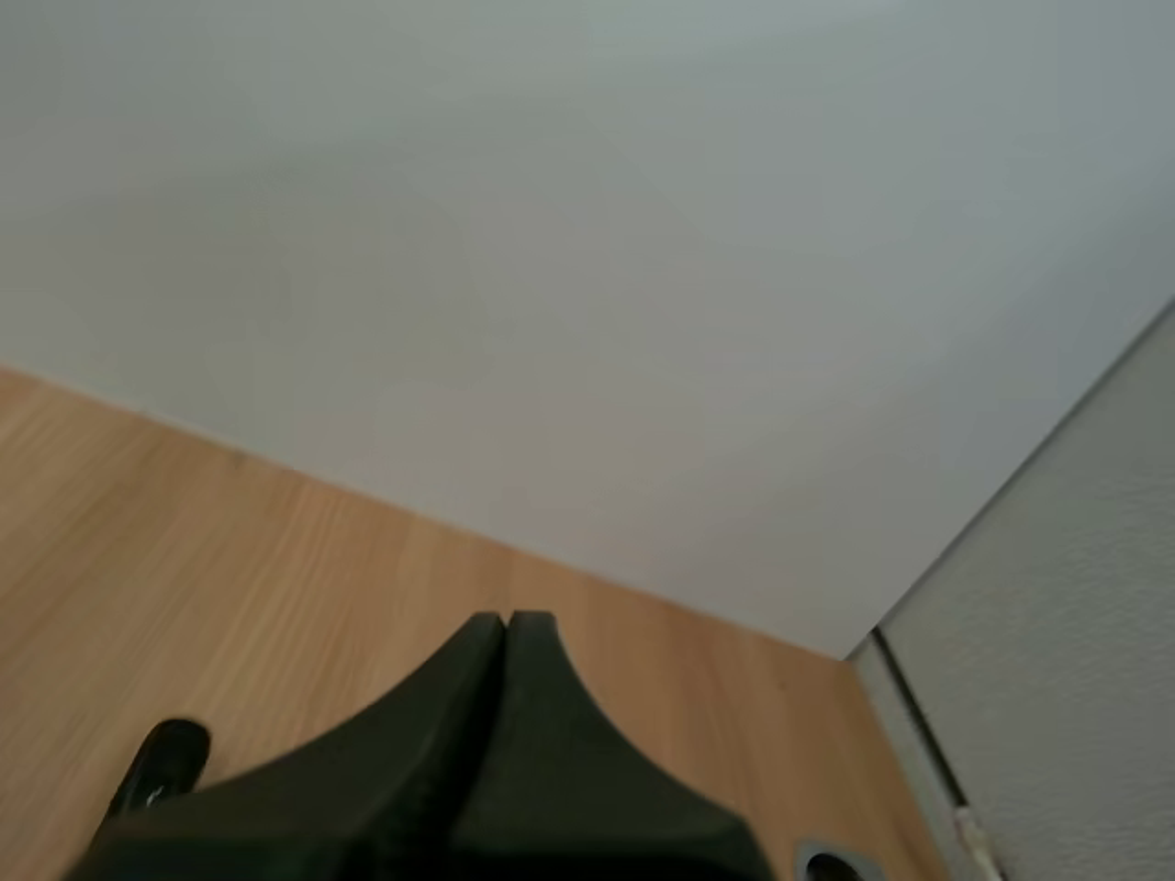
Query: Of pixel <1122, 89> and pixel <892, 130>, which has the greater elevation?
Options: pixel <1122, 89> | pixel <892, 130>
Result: pixel <1122, 89>
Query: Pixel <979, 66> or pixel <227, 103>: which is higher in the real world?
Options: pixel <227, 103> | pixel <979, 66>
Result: pixel <979, 66>
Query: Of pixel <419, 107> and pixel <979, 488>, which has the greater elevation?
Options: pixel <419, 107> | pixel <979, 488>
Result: pixel <419, 107>
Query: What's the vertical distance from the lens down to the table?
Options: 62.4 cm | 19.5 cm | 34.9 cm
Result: 34.9 cm
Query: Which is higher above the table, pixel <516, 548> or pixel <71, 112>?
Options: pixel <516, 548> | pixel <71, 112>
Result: pixel <71, 112>
